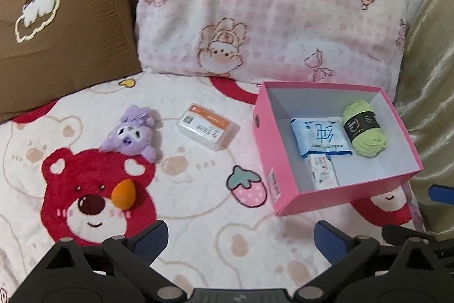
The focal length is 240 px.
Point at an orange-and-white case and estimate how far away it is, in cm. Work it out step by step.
Pixel: (207, 126)
Endpoints: (182, 114), (231, 141)
Size in the image = √((231 - 182)² + (141 - 114)²) = 56 px
Physical size ≈ 10.4 cm
Depth = focal length × physical size / size in the image = 240 × 10.4 / 56 = 44.6 cm
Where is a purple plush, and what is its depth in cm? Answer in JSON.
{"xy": [131, 134], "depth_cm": 38.6}
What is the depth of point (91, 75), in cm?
42.4
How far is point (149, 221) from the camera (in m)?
0.361
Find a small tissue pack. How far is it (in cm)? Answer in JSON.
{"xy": [324, 173], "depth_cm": 42.0}
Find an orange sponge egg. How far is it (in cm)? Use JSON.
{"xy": [124, 195], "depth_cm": 34.5}
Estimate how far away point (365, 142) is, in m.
0.429
